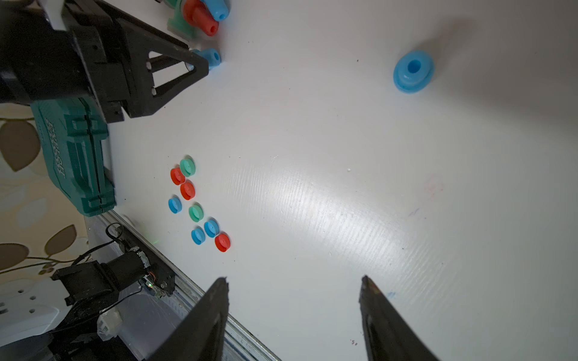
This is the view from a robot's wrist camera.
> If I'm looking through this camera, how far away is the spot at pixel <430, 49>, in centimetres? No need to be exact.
15cm
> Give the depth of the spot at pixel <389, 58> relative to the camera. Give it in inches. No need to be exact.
6in
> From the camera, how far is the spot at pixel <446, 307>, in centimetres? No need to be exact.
19cm
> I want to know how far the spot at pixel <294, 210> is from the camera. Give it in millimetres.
239mm
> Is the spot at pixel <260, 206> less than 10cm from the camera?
no
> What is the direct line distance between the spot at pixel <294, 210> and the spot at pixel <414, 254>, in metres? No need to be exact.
0.13m
